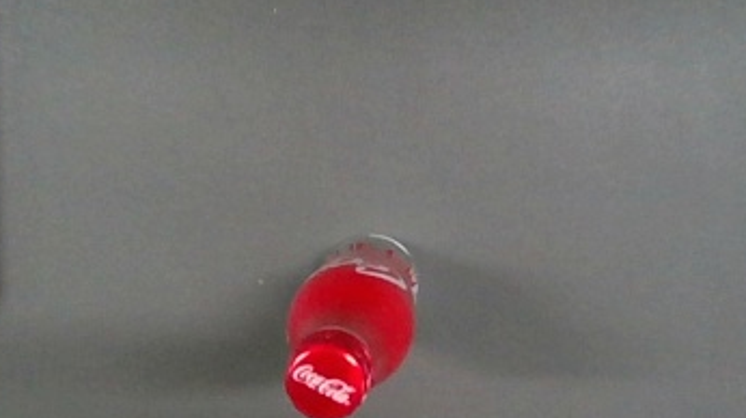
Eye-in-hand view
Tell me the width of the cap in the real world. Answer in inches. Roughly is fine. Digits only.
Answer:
1
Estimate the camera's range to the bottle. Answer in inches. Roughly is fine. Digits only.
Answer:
12
